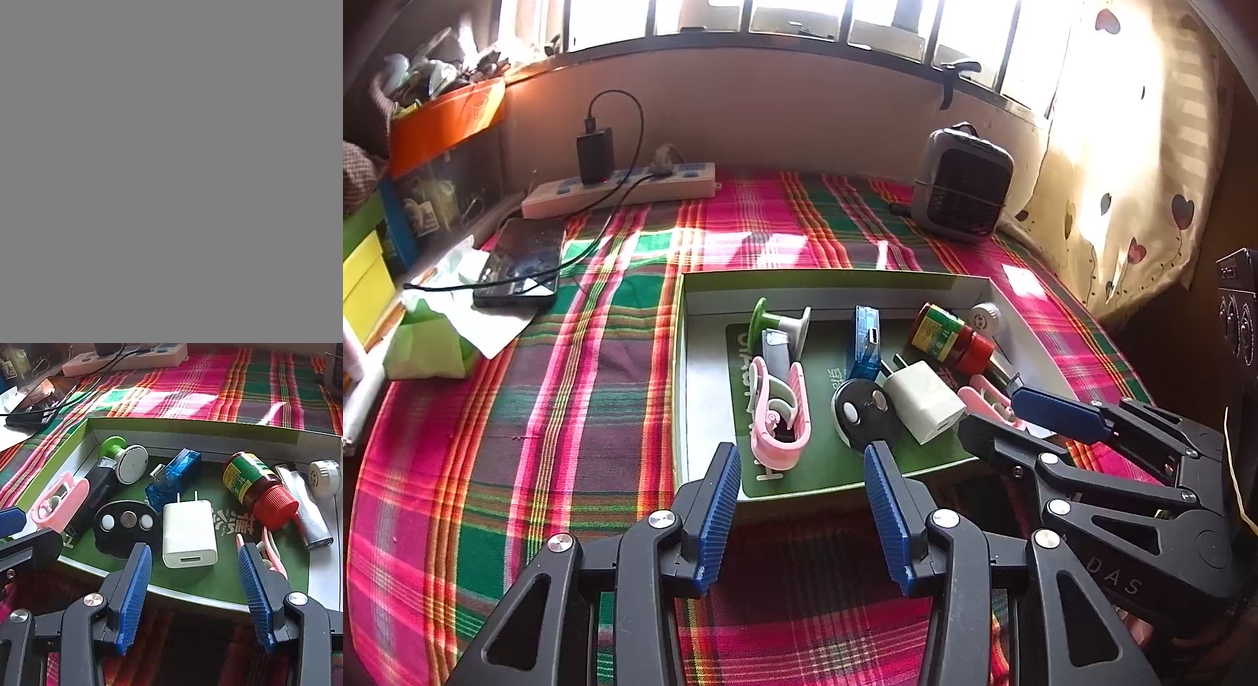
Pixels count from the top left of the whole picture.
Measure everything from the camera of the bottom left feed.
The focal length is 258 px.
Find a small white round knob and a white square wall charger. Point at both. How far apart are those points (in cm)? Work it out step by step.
Small white round knob: pixel (324, 475), depth ≈ 17.2 cm
White square wall charger: pixel (190, 533), depth ≈ 15.6 cm
Difference in the image plane ≈ 10.5 cm
Depth difference = 17.2 − 15.6 = 1.6 cm
Straight-line distance = √(difference in the image plane² + depth difference²) = √(10.5² + 1.6²) = 10.6 cm
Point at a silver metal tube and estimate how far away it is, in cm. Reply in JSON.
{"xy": [307, 509], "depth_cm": 17.2}
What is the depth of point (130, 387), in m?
0.36
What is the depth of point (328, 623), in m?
0.06
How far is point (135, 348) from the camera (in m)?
0.44
